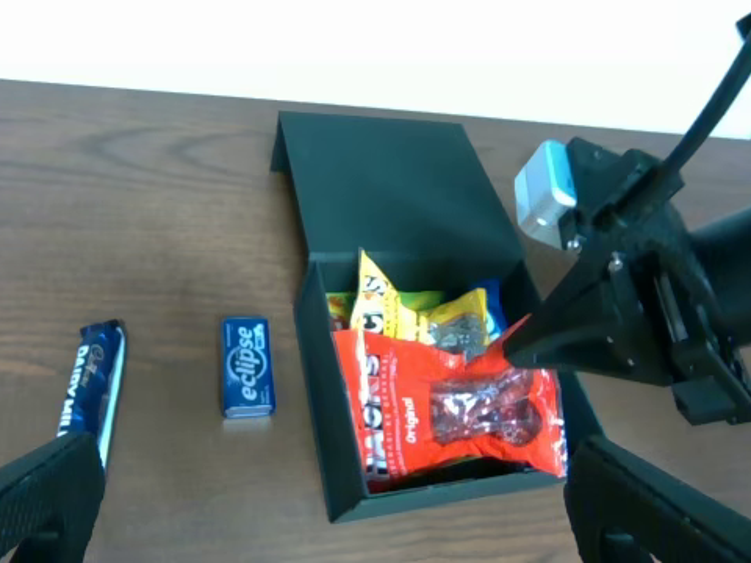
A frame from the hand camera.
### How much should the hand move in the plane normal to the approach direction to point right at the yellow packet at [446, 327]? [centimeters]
right 9.5 centimeters; down 14.4 centimeters

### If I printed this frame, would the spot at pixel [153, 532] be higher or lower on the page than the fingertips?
lower

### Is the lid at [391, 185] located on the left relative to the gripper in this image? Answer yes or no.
no

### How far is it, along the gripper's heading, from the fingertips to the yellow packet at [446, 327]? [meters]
0.287 meters

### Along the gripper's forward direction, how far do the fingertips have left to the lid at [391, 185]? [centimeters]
38.6 centimeters

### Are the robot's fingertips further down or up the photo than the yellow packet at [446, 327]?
down

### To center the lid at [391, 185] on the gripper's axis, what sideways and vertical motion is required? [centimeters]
right 5.5 centimeters; down 5.3 centimeters

